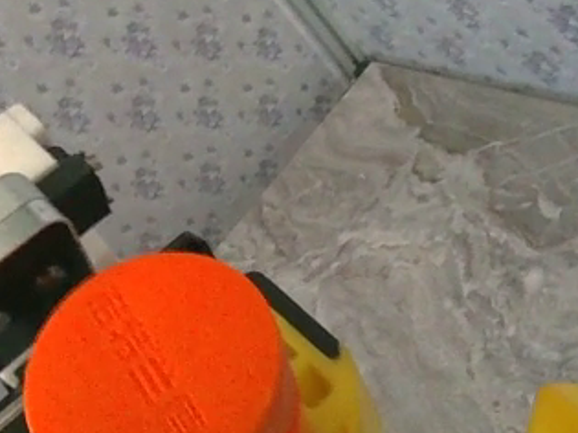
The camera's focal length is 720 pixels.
distance from camera to the orange cap at (x=153, y=373)? Report lengths in mm. Number only.
134
Tell me the distance from the viewpoint to pixel (x=395, y=301). Report lengths in mm. Number only.
669
Which lies at the greater depth: pixel (x=266, y=109) or pixel (x=221, y=316)?
pixel (x=266, y=109)
From the camera, how far is pixel (x=160, y=197)? Report lengths in mm. Number only.
884
Can you measure the orange cap at (x=153, y=373) to pixel (x=395, y=301)? Report lengths in mm. Number only.
551
Of pixel (x=369, y=188) and pixel (x=210, y=156), which one is farther from the camera?
pixel (x=210, y=156)
How far is pixel (x=369, y=188) away from pixel (x=266, y=109)? Report lengths in mm. Number only.
218
What's the distance from my viewpoint to pixel (x=191, y=4)? Report lengths in mm. Number only.
823
